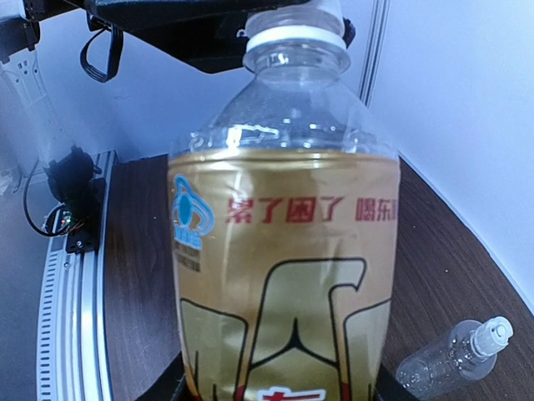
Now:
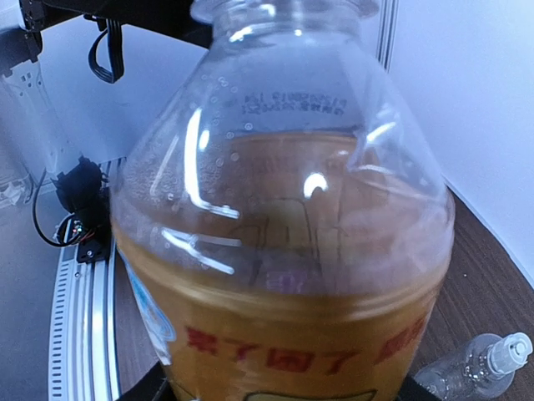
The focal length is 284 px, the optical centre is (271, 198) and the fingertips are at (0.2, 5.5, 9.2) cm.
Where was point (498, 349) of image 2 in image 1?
[480, 333]
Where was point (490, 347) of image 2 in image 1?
[472, 332]
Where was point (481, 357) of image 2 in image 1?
[464, 342]
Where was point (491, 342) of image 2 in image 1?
[473, 328]
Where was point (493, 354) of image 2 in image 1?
[476, 337]
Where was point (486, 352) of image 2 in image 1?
[469, 336]
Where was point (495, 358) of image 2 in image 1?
[478, 341]
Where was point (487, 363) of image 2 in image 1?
[471, 347]
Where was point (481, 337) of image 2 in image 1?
[462, 323]
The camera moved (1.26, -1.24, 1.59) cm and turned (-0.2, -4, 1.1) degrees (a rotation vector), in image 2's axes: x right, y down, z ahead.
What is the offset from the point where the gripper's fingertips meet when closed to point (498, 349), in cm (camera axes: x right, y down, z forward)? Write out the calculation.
Same point in image 1: (480, 333)
Lens distortion: too large to triangulate
Estimated depth ≈ 16.6 cm
Right of the camera ≈ 19.8 cm
Down from the camera ≈ 13.1 cm
From the fingertips = (right, down, depth) - fingertips = (19.8, 13.1, 16.6) - (0.2, 5.5, 9.2) = (19.6, 7.6, 7.4) cm
Between the fingers? no
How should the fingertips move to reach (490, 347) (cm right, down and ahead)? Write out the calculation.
Same point in image 1: (472, 332)
Lens distortion: too large to triangulate
Estimated depth ≈ 17.8 cm
Right of the camera ≈ 19.8 cm
Down from the camera ≈ 13.5 cm
From the fingertips = (right, down, depth) - fingertips = (19.8, 13.5, 17.8) - (0.2, 5.5, 9.2) = (19.6, 8.0, 8.6) cm
Between the fingers? no
